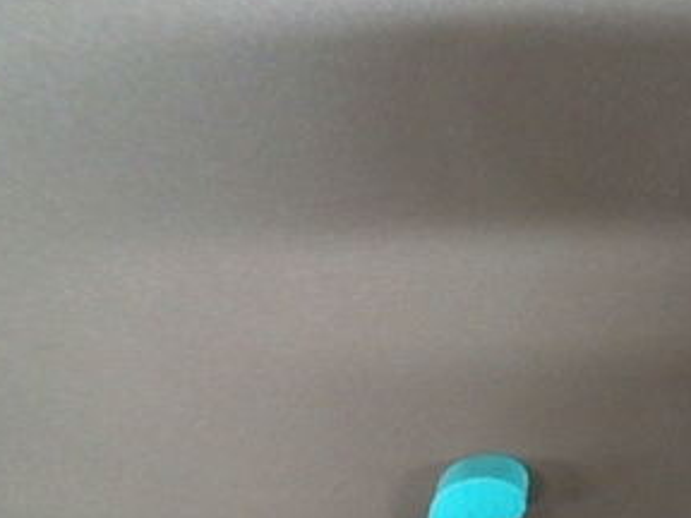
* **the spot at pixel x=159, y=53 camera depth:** 140 millimeters
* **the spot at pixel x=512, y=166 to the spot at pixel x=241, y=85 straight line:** 40 millimeters
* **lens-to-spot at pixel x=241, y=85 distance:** 138 millimeters
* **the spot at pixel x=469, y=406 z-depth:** 144 millimeters
